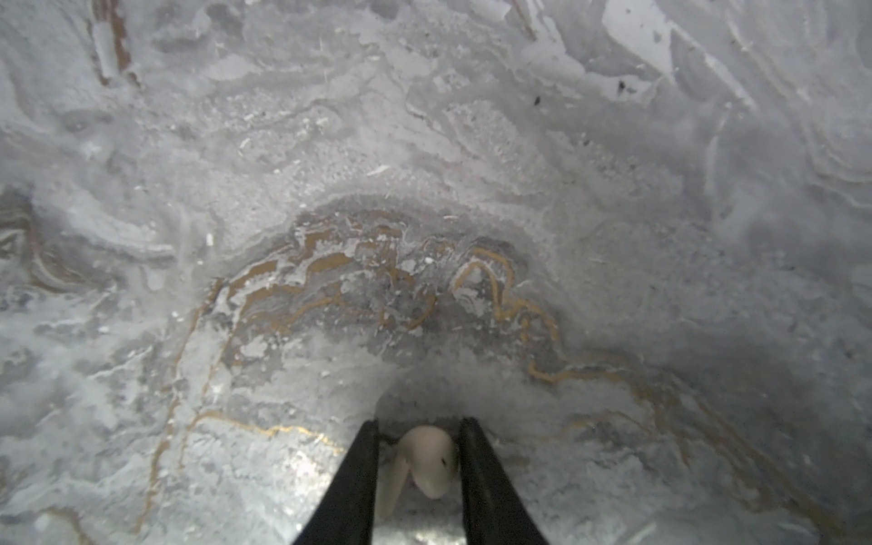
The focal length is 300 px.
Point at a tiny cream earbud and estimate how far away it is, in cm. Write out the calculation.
Location: (425, 457)
Edge pixels: (390, 464), (445, 493)
Apparent size = sqrt((445 - 390)^2 + (493 - 464)^2) = 62 px
True size ≈ 1.8 cm
Depth = focal length * true size / apparent size = 300 * 1.8 / 62 = 8.7 cm
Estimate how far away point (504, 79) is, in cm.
10.5
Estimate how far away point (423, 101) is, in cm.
10.5
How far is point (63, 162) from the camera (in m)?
0.105
